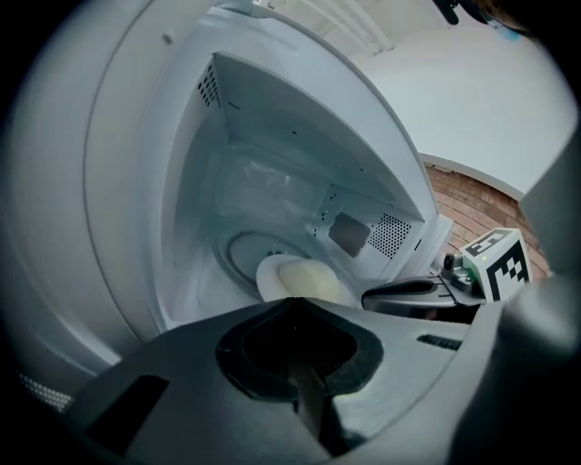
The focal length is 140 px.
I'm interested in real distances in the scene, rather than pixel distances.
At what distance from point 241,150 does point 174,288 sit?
0.274 metres

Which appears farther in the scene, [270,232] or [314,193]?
[314,193]

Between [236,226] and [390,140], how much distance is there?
0.929 feet

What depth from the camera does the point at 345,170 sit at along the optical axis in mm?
223

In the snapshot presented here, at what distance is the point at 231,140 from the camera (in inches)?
8.82

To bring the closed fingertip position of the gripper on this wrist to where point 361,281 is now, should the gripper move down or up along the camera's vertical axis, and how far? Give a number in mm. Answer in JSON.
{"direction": "down", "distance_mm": 44}

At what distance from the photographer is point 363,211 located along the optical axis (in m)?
0.269

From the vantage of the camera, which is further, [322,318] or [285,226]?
[285,226]

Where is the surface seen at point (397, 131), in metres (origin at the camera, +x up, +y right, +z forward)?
(0.072, 0.077, 0.071)

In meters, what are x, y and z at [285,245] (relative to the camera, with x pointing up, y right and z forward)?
(-0.034, -0.012, 0.301)

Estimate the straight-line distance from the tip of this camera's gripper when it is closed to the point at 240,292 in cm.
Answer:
8.1

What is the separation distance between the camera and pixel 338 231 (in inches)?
12.57

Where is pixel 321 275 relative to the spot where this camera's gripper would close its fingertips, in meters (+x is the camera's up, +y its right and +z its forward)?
(0.000, 0.029, 0.046)

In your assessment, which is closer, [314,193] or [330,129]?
[330,129]

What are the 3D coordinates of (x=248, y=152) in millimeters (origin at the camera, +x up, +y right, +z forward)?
(169, -91, 266)

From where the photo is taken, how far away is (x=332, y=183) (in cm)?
35.5

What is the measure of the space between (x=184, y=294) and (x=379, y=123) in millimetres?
216

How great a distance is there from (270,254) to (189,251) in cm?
13.5

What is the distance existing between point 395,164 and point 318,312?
0.402 feet

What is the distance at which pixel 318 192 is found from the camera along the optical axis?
1.227ft

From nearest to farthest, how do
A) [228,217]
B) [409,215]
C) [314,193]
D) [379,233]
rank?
1. [409,215]
2. [379,233]
3. [228,217]
4. [314,193]

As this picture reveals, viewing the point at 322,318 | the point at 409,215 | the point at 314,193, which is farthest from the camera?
the point at 314,193

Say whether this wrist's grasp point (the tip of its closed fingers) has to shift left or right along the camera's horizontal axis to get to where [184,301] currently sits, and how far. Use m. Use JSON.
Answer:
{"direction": "left", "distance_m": 0.110}

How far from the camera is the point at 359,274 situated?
24.2 centimetres

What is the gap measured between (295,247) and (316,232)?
0.334ft

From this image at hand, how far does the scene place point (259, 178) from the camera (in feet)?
1.021

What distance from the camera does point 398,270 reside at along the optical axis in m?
0.192
